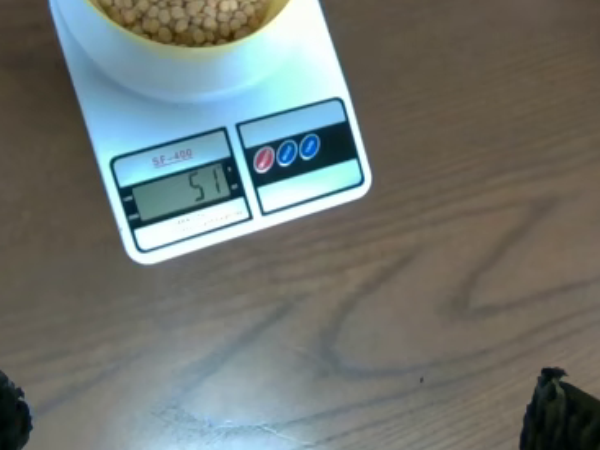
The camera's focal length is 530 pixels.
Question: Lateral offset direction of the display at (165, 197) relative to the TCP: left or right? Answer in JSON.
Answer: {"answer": "left"}

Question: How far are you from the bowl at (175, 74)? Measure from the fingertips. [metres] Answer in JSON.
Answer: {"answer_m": 0.206}

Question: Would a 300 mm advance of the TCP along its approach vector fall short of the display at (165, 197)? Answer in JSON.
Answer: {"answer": false}

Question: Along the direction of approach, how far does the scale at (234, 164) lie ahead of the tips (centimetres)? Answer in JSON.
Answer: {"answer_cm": 22.0}

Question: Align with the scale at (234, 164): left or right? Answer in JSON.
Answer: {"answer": "left"}

